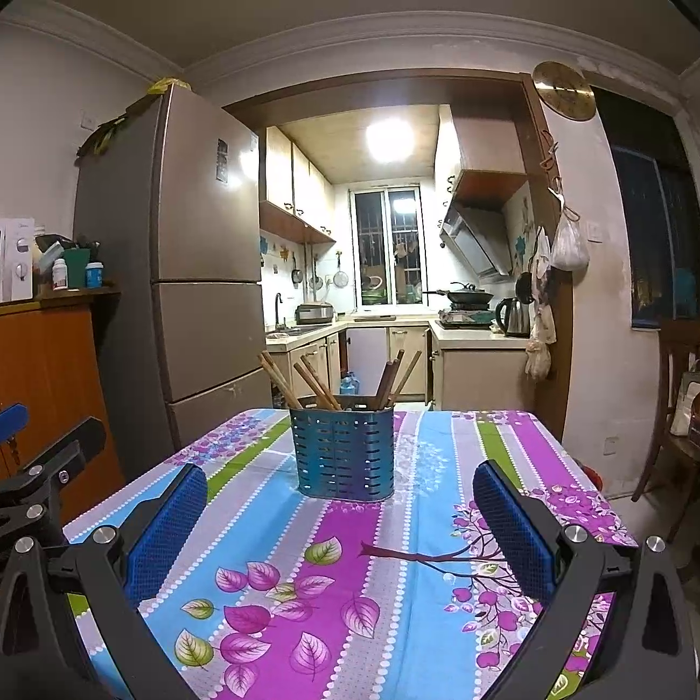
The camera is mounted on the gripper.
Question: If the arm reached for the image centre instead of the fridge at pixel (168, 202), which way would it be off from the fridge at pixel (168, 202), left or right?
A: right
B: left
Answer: A

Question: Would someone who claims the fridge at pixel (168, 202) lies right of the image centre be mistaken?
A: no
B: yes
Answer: B

